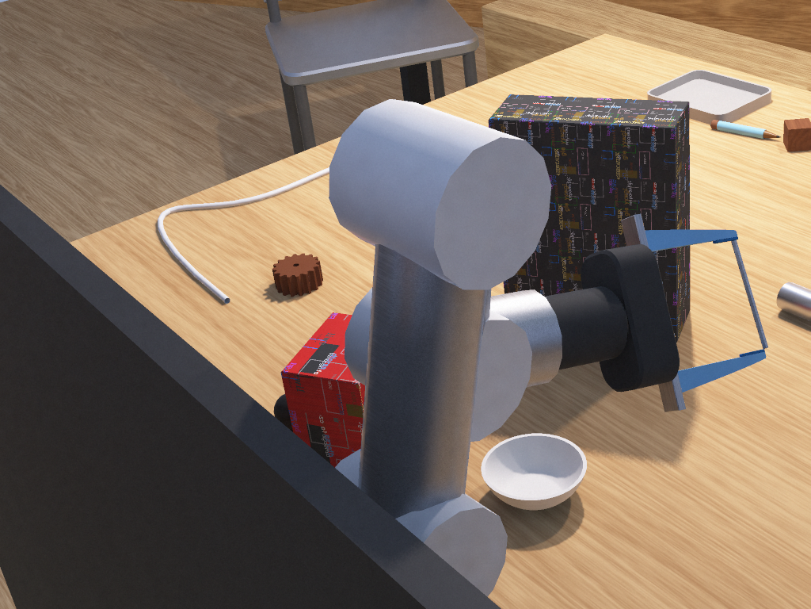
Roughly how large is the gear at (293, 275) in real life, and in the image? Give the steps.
True size ≈ 5.0 cm
Edges: (274, 279), (320, 270)
Size in pixels = √((320 − 274)² + (279 − 270)²) = 47 px
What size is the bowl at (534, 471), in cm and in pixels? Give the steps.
True size ≈ 8.1 cm
Edges: (481, 471), (585, 471)
Size in pixels = 585 − 481 = 104 px
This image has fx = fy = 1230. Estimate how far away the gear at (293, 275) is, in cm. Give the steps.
Distance from the camera = focal length × true size ÷ size in pixels = 1230 × 5.0 ÷ 47 = 130.9 cm
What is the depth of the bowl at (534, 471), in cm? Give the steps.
Distance from the camera = focal length × true size ÷ size in pixels = 1230 × 8.1 ÷ 104 = 95.8 cm
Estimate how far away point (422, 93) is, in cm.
326.0
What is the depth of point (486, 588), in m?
0.692
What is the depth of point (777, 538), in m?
0.904
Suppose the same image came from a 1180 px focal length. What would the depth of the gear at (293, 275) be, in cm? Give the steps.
Distance from the camera = focal length × true size ÷ size in pixels = 1180 × 5.0 ÷ 47 = 125.5 cm
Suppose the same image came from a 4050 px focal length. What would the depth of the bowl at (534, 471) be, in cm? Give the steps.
Distance from the camera = focal length × true size ÷ size in pixels = 4050 × 8.1 ÷ 104 = 315.4 cm
